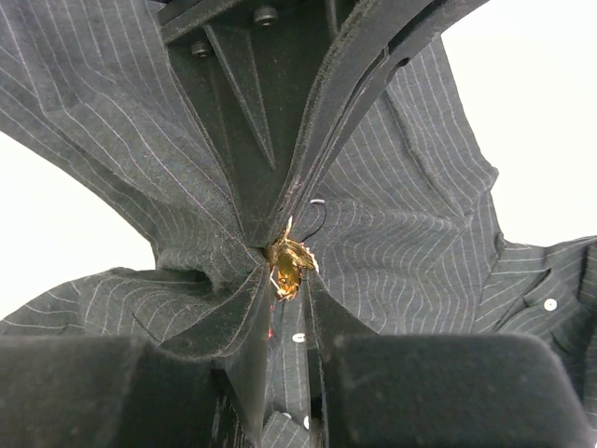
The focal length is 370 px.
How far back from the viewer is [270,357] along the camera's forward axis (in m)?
0.297

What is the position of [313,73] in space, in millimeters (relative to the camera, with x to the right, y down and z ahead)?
(4, -43, 103)

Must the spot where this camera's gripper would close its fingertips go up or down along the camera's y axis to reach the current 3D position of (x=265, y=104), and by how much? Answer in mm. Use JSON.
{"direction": "up", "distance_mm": 59}

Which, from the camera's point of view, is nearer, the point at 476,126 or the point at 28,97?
the point at 28,97

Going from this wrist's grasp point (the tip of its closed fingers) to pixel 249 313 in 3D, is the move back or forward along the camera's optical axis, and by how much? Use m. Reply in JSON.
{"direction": "back", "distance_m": 0.054}

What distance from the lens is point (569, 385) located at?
0.032m

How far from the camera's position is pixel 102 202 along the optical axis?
0.281 metres

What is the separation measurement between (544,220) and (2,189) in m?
0.483

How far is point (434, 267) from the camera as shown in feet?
1.110

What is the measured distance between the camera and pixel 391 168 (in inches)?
13.00

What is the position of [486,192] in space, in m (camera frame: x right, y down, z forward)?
(0.178, -0.032, 0.350)

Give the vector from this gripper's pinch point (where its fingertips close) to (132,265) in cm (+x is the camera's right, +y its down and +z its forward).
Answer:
(-12.6, 1.1, 13.6)

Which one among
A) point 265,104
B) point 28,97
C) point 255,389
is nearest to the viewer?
point 255,389

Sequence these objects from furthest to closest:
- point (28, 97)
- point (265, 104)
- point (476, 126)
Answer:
point (476, 126), point (28, 97), point (265, 104)

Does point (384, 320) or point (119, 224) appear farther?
point (384, 320)

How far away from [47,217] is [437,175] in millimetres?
326

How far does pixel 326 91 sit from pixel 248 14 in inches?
1.27

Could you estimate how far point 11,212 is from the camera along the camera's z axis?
268mm

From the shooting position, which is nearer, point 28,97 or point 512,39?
point 28,97

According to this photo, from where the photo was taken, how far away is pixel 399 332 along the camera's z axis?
0.316 meters

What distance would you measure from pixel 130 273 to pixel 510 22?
0.428m

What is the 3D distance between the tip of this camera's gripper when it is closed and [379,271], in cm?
19.0

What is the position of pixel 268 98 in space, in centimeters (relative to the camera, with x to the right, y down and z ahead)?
(-1.0, -4.0, 11.5)

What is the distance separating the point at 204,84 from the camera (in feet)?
0.409

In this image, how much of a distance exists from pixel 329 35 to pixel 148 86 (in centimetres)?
24.0

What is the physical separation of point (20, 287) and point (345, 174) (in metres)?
0.269

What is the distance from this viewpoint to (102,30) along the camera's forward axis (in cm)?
27.7
